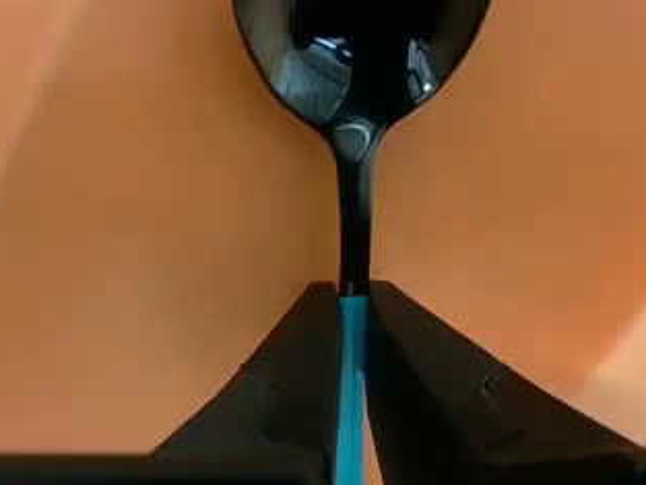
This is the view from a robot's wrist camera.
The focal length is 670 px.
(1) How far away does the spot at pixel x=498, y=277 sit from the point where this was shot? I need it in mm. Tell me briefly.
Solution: The depth of the spot at pixel x=498, y=277 is 121 millimeters.
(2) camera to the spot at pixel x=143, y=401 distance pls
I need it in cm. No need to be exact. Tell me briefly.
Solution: The spot at pixel x=143, y=401 is at a depth of 12 centimeters.
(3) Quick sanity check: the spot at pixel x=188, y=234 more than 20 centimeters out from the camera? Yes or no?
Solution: no
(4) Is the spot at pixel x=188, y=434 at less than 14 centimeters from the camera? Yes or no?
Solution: yes
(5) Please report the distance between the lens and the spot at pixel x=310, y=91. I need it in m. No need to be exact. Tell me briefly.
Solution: In camera coordinates, the spot at pixel x=310, y=91 has a depth of 0.09 meters.
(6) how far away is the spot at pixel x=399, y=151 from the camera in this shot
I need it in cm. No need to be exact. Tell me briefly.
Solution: The spot at pixel x=399, y=151 sits 11 centimeters from the camera.
